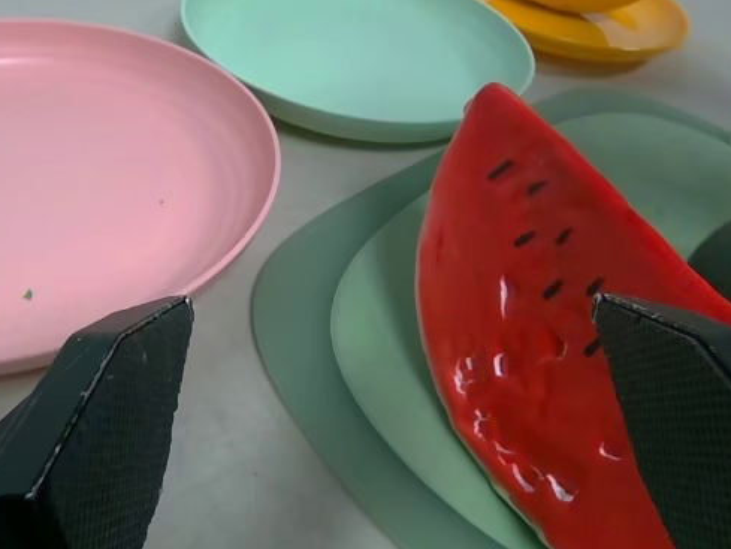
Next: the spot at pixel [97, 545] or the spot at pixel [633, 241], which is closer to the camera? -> the spot at pixel [97, 545]
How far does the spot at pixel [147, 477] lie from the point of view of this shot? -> 8 cm
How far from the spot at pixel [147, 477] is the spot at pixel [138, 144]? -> 20 cm
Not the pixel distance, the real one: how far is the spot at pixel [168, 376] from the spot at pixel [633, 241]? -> 11 cm
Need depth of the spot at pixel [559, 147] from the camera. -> 16 cm
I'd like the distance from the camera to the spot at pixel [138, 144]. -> 25 cm
